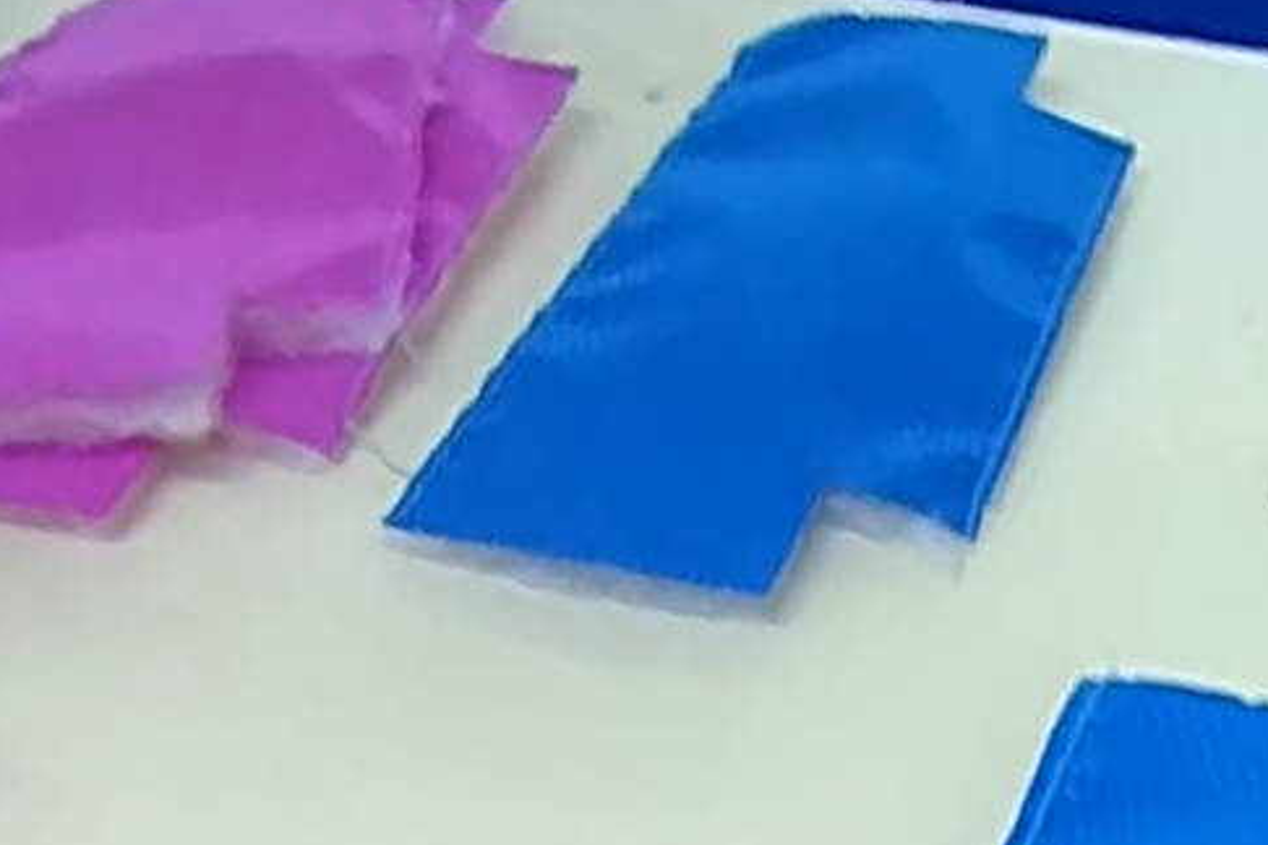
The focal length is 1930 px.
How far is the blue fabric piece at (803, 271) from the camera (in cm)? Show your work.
Opposite edges: (1033, 35), (628, 576)
True span ≈ 16.6 cm
Apparent span = sqrt((1033 - 628)^2 + (576 - 35)^2) = 676 px
Depth = focal length * true span / apparent span = 1930 * 16.6 / 676 = 47.4 cm
